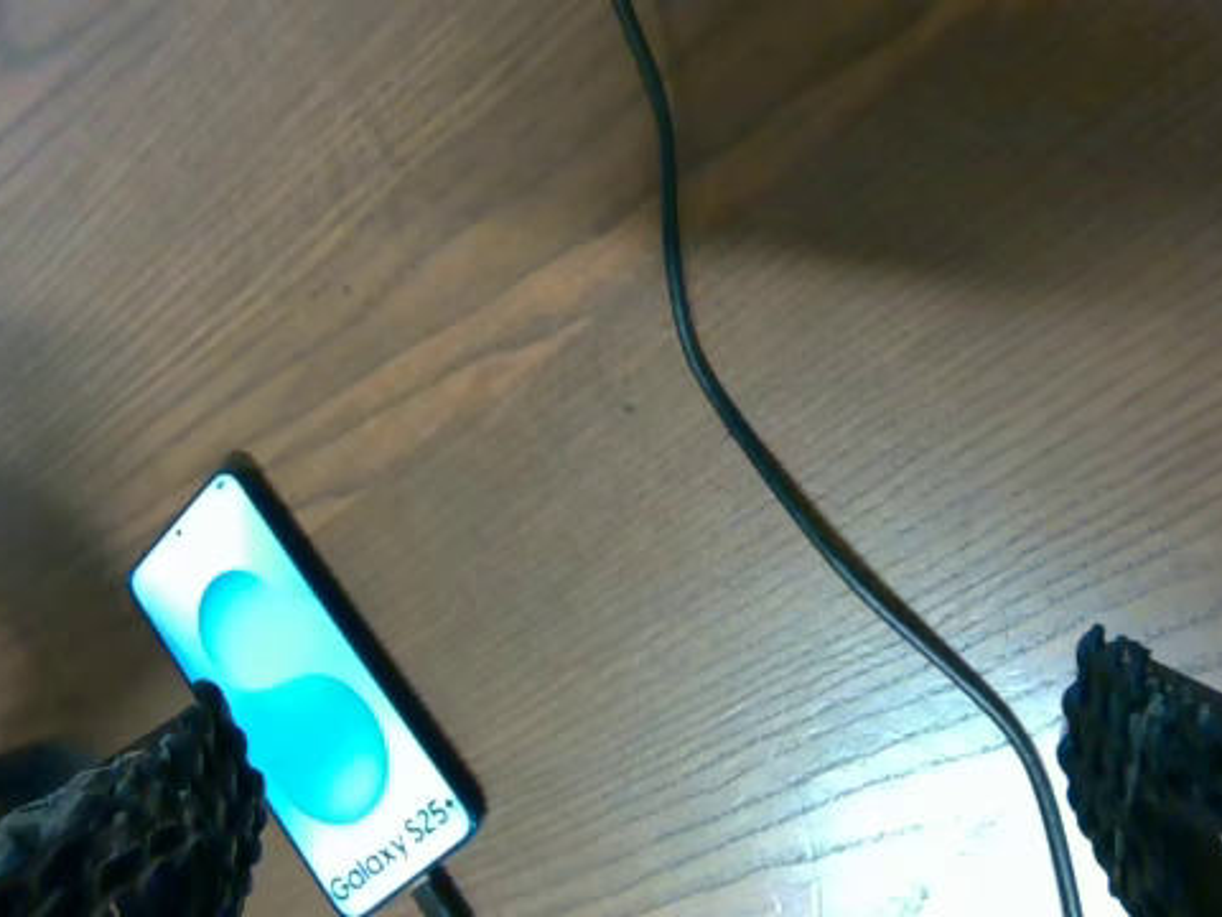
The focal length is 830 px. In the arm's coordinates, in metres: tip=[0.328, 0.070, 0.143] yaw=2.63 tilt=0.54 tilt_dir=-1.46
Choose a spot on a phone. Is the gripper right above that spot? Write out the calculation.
Phone: pixel (240, 597)
Where the gripper would land: (809, 578)
Gap right in the picture ≈ -0.202 m
Gap up in the picture ≈ -0.017 m
Picture right, in the arm's axes = (cos(yaw), sin(yaw)) = (cos(2.63), sin(2.63)) = (-0.872, 0.490)
Picture up, in the arm's axes = (-sin(yaw), cos(yaw)) = (-0.490, -0.872)
Move = gap right × picture right + gap up × picture up = -0.202 × (-0.872, 0.490) + (-0.017) × (-0.490, -0.872) = (0.184, -0.084) m
Target = tip + move = (0.328, 0.070) + (0.184, -0.084) = (0.512, -0.014) m
Length of the move = √(0.184² + (-0.084)²) = 0.202 m
Lined up (within 0.02 m)? 0.202 ≥ 0.02, so no
